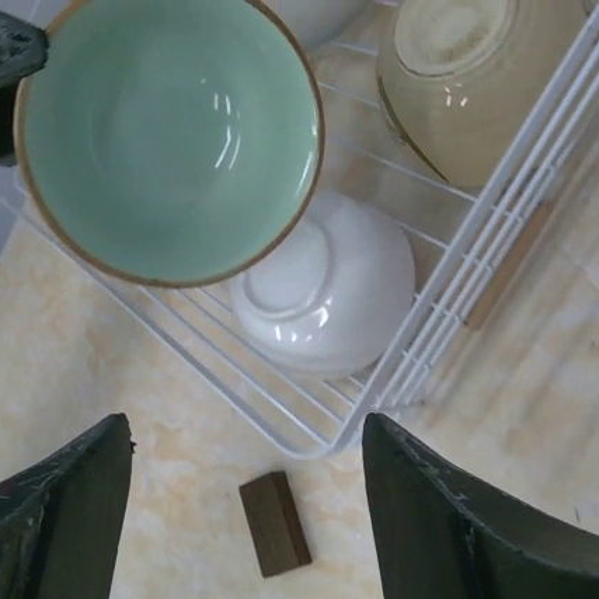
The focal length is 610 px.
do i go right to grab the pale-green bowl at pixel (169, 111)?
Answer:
No
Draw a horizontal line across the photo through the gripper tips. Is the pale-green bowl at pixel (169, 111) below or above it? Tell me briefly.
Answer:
In the photo, the pale-green bowl at pixel (169, 111) is above the gripper tips.
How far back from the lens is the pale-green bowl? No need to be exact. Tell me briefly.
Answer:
It's roughly 0.25 m from the lens.
